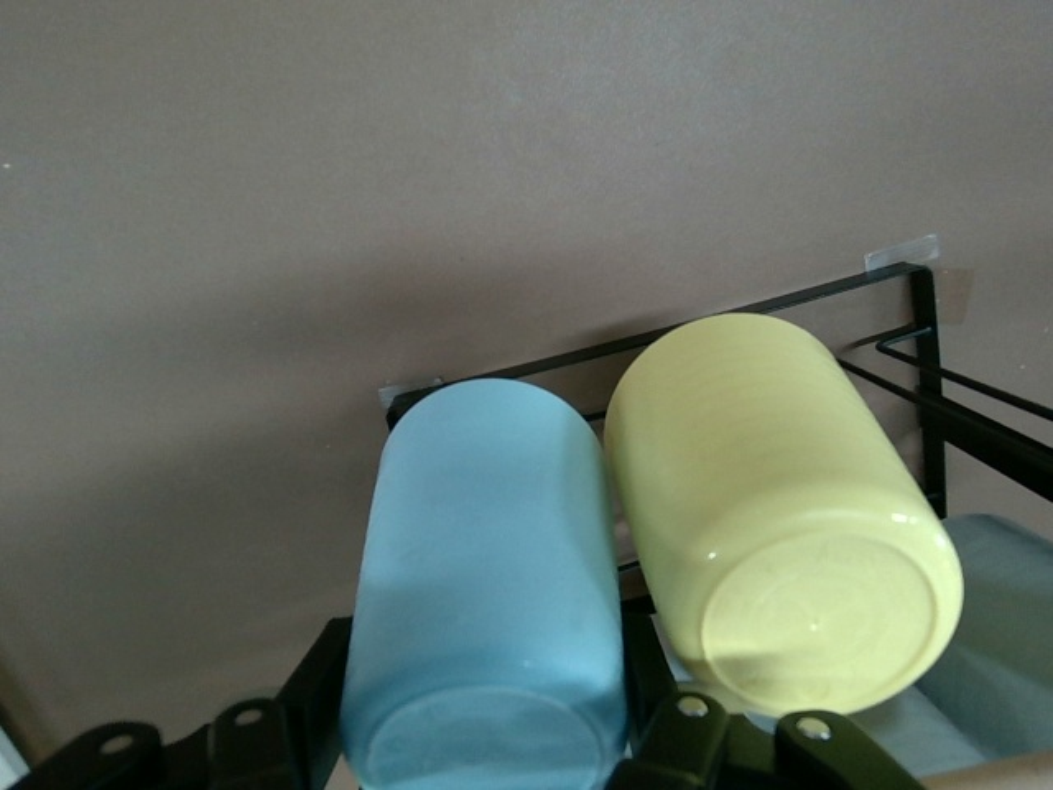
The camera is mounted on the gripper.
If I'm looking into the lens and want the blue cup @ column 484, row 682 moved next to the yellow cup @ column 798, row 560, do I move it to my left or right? Left
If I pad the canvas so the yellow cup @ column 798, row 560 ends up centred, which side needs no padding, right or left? Left
